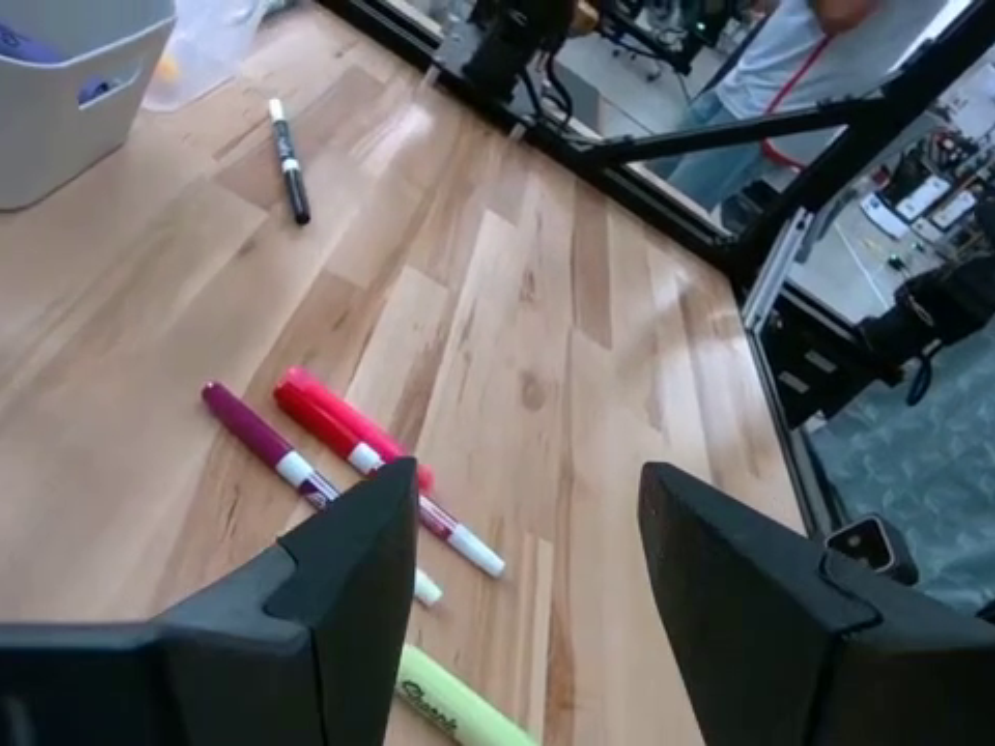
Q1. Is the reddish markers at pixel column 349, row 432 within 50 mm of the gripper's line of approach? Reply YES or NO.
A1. NO

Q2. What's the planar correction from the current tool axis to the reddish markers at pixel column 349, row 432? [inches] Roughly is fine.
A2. left 3 / down 3

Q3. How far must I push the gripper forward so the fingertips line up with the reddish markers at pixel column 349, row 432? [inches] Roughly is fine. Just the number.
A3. 8

